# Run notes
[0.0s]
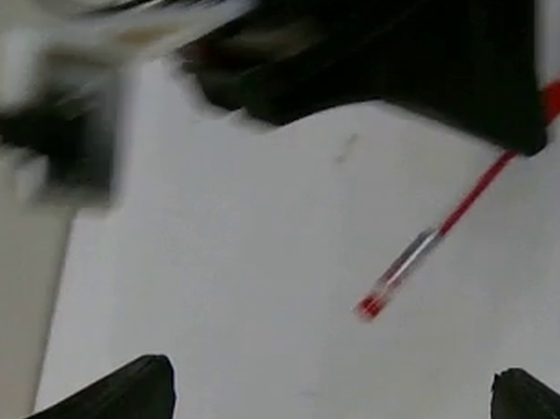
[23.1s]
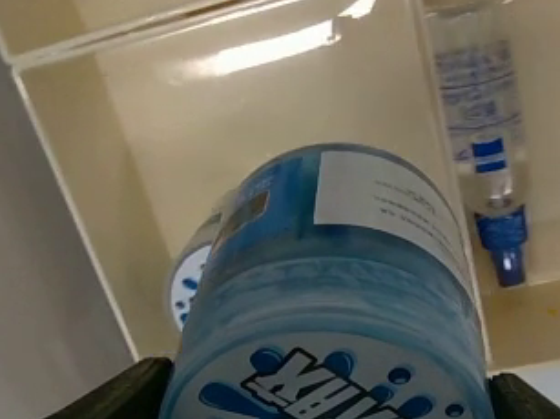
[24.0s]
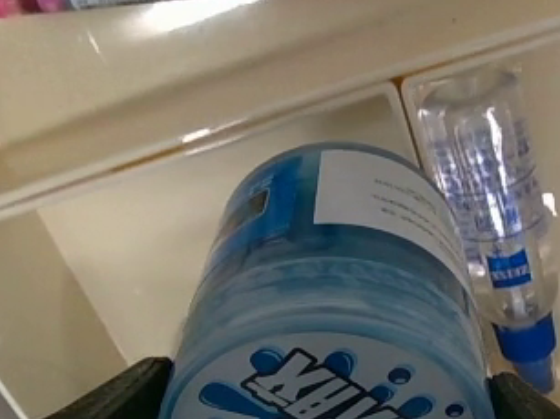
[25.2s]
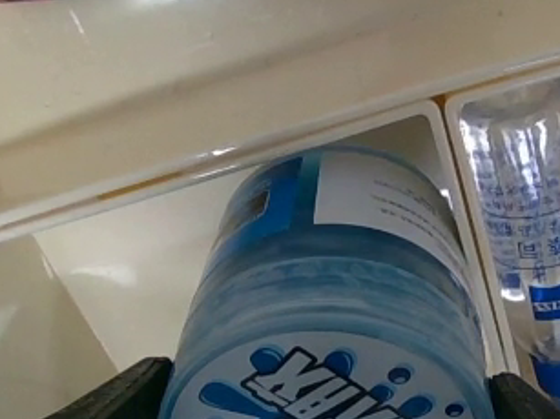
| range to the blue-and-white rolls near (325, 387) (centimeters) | 12 |
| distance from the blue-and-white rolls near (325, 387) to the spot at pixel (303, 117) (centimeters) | 6 |
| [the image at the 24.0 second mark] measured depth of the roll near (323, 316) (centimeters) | 11 |
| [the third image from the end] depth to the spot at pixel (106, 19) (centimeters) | 34 |
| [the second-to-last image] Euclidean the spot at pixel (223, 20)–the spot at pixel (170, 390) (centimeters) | 16 |
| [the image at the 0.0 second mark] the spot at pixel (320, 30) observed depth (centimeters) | 19 |
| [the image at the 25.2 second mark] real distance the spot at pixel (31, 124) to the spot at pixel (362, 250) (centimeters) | 15 |
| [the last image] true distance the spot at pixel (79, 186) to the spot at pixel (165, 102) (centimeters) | 6 |
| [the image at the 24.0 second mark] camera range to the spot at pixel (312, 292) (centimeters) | 12 |
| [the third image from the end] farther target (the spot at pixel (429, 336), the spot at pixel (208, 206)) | spot at pixel (208, 206) |
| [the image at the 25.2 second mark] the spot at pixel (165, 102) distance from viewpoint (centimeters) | 23 |
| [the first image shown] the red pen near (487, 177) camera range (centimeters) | 44 |
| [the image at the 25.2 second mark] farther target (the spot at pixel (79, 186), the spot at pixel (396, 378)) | spot at pixel (79, 186) |
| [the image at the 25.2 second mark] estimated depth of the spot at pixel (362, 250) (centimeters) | 13 |
